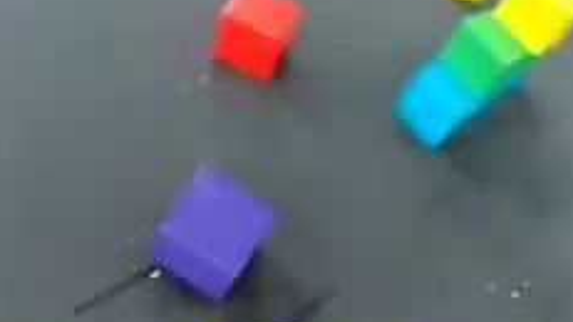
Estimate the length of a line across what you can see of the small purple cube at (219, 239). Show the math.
Actual span ≈ 3.1 cm
Opposite edges: (172, 207), (250, 260)
Span in pixels = √((250 - 172)² + (260 - 207)²) = 94 px
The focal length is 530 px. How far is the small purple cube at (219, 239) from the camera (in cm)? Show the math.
Depth = focal length · actual span / span in pixels = 530 · 3.1 / 94 = 17.5 cm
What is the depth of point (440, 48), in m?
0.298
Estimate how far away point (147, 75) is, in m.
0.234
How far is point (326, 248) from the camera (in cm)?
20.9
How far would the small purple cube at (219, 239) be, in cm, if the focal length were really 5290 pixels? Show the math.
Depth = focal length · actual span / span in pixels = 5290 · 3.1 / 94 = 174.5 cm
